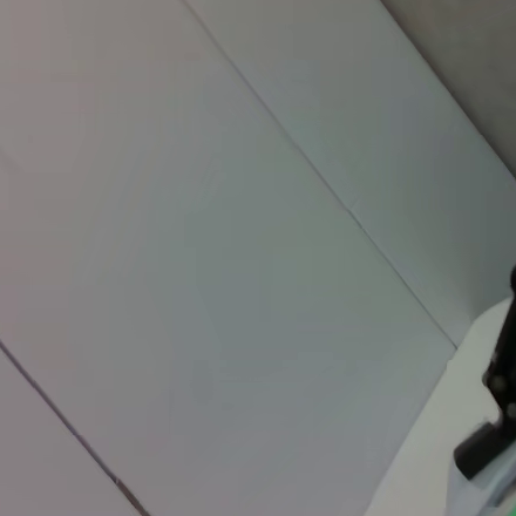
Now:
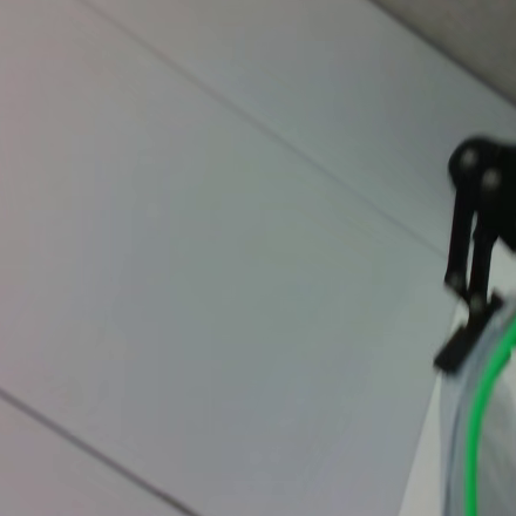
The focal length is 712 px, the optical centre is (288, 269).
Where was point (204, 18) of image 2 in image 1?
[279, 39]
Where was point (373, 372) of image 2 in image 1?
[346, 417]
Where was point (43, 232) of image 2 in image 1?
[77, 191]
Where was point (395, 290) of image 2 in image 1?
[387, 345]
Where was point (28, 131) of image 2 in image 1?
[89, 93]
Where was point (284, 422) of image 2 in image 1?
[250, 440]
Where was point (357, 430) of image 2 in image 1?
[316, 469]
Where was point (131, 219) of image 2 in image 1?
[161, 204]
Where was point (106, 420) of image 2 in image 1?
[85, 386]
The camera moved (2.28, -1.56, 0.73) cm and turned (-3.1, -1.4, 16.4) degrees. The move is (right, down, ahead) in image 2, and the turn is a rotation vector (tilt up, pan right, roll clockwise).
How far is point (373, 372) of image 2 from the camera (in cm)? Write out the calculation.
Same point in image 1: (346, 417)
Lens distortion: small
Corrected for the turn = (346, 417) rotated by (3.1, 1.4, -16.4) degrees = (397, 353)
Disparity in x = 397 - 373 = 24 px
Pixels from centre = 397 - 288 = 109 px
Depth = (focal length · move right - pixels from centre · move ahead) / disparity = (712 · 2.28 - 109 · 0.73) / 24 = (1623.36 - 79.57) / 24 = 1543.79 / 24 = 64.3 cm
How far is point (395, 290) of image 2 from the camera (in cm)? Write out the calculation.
Same point in image 1: (387, 345)
Lens distortion: small
Corrected for the turn = (387, 345) rotated by (3.1, 1.4, -16.4) degrees = (416, 273)
Disparity in x = 416 - 395 = 21 px
Pixels from centre = 416 - 288 = 128 px
Depth = (focal length · move right - pixels from centre · move ahead) / disparity = (712 · 2.28 - 128 · 0.73) / 21 = (1623.36 - 93.44) / 21 = 1529.92 / 21 = 72.9 cm
